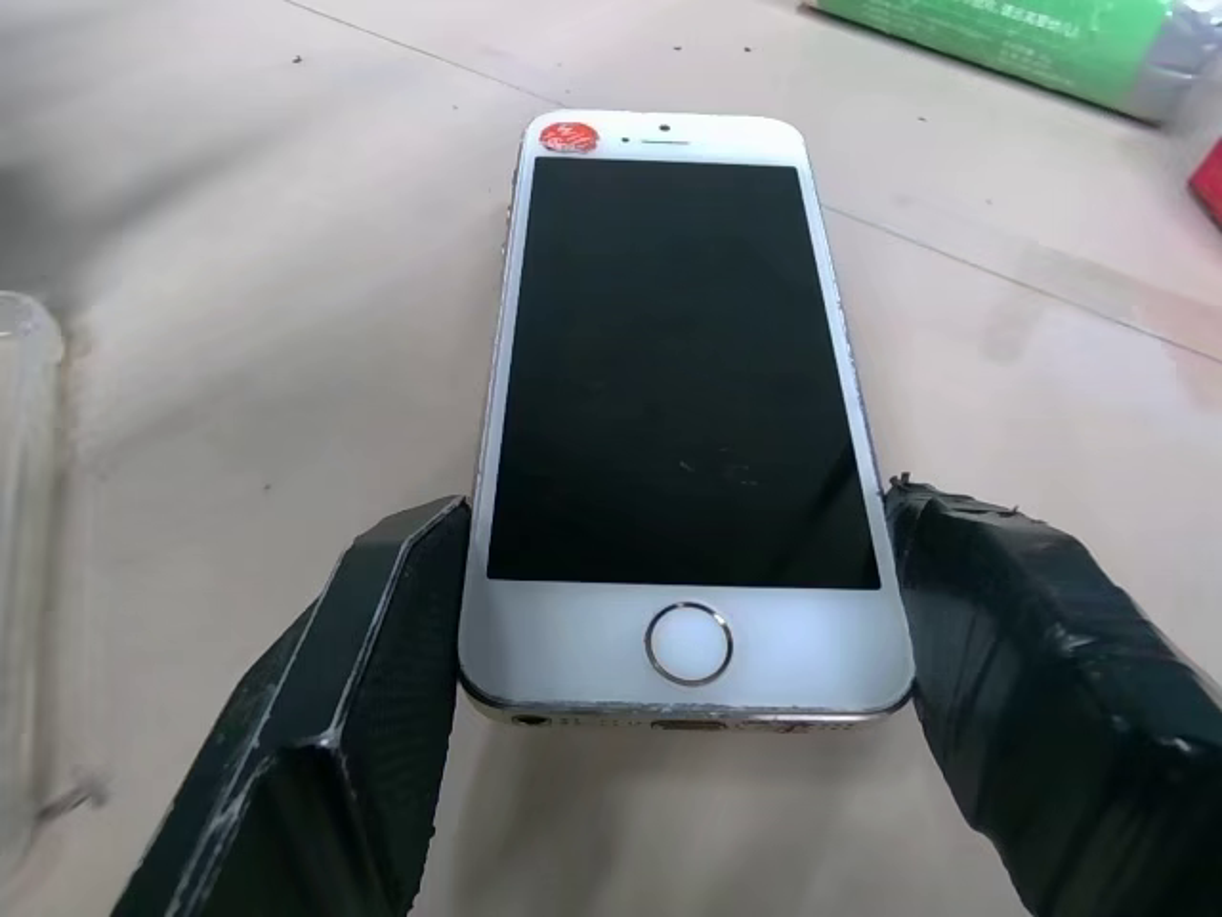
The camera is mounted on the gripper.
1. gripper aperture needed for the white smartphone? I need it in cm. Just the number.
5.6
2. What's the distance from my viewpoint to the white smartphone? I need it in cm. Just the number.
11.4
